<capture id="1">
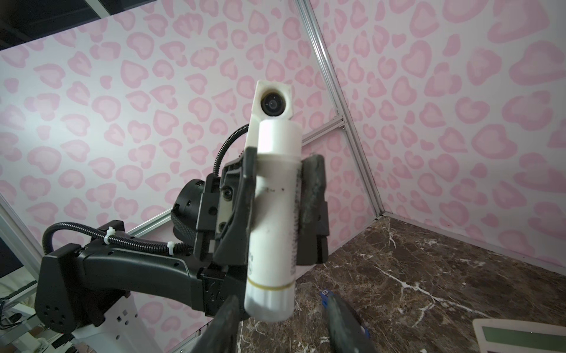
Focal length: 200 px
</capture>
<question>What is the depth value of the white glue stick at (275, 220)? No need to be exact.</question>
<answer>89 mm.</answer>
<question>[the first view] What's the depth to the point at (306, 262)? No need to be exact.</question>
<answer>132 mm.</answer>
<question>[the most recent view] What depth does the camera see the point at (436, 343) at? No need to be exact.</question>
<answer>367 mm.</answer>
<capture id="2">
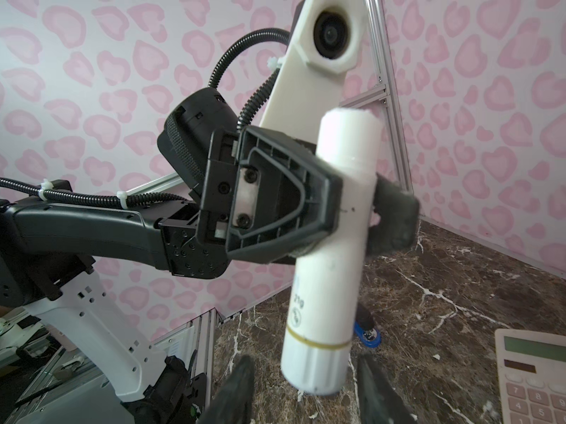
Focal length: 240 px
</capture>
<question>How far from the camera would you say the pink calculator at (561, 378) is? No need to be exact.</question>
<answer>276 mm.</answer>
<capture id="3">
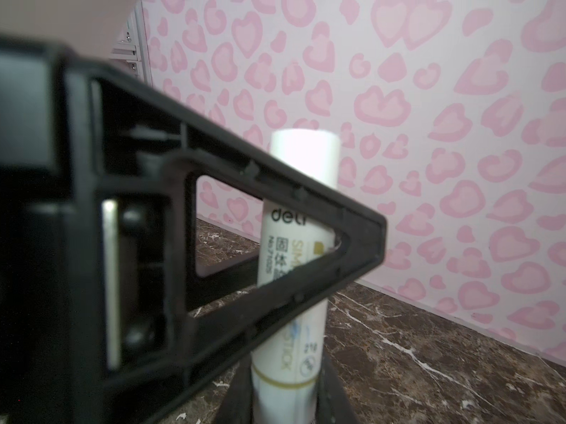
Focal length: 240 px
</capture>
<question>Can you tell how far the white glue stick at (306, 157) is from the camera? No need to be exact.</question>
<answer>71 mm.</answer>
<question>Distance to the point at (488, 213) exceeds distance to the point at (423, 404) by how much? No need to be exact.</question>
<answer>72 mm.</answer>
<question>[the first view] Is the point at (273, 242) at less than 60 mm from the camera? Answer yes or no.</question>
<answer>No.</answer>
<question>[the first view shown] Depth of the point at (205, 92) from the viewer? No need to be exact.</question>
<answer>652 mm.</answer>
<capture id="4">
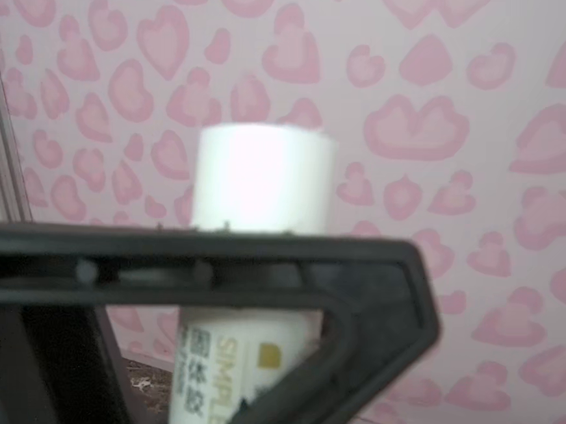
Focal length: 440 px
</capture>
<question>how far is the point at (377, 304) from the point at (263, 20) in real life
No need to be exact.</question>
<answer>515 mm.</answer>
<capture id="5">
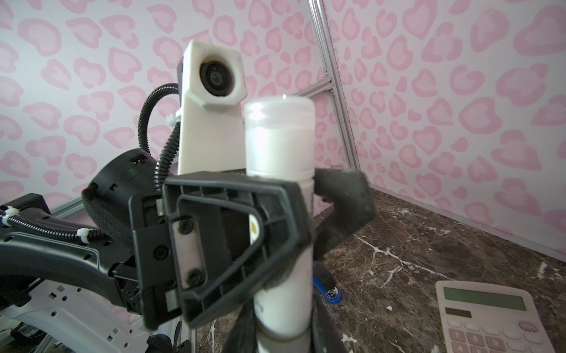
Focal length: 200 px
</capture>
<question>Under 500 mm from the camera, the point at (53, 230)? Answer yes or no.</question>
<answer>Yes.</answer>
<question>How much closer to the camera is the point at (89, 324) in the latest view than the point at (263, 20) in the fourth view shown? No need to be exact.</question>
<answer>227 mm.</answer>
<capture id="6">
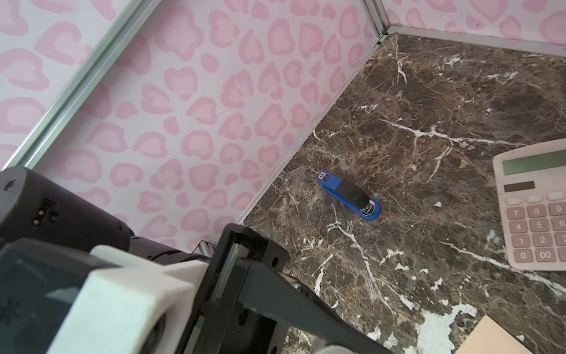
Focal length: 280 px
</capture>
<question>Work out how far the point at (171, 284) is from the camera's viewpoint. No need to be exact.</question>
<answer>90 mm.</answer>
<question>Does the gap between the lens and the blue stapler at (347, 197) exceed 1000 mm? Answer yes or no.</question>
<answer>No.</answer>
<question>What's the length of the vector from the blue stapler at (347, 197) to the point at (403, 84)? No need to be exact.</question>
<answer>288 mm.</answer>
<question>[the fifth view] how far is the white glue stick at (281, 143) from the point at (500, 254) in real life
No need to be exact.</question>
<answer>587 mm.</answer>
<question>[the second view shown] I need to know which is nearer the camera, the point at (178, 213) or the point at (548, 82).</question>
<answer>The point at (178, 213).</answer>
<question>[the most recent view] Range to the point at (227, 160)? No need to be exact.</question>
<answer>733 mm.</answer>
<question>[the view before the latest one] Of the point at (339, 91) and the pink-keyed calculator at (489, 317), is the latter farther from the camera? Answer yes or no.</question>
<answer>No.</answer>
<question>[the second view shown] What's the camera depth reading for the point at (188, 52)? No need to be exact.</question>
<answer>593 mm.</answer>
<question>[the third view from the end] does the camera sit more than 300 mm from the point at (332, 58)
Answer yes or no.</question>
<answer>Yes.</answer>
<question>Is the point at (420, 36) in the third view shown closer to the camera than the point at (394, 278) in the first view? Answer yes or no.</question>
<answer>Yes.</answer>
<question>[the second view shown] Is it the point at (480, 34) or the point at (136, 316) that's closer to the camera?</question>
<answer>The point at (480, 34).</answer>
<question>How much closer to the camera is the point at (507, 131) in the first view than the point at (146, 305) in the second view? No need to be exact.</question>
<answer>332 mm.</answer>
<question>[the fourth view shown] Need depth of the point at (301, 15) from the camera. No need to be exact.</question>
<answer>521 mm.</answer>
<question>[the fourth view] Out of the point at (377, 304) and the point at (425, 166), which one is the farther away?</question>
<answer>The point at (425, 166).</answer>
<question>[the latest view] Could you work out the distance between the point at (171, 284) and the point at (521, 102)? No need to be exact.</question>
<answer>531 mm.</answer>
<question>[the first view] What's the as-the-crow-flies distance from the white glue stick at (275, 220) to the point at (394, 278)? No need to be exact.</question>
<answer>573 mm.</answer>
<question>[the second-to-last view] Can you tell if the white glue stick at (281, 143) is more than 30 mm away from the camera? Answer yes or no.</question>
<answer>Yes.</answer>
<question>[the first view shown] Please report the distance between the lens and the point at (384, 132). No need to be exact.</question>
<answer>654 mm.</answer>
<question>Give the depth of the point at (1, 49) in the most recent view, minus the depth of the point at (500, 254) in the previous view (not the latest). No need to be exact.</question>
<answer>97 mm.</answer>
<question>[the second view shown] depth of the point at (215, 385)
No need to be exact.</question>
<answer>523 mm.</answer>
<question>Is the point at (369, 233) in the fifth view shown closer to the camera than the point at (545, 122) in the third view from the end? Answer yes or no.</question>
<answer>No.</answer>
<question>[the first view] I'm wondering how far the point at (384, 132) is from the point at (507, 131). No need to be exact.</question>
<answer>292 mm.</answer>
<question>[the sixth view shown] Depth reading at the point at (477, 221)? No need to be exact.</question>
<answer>363 mm.</answer>
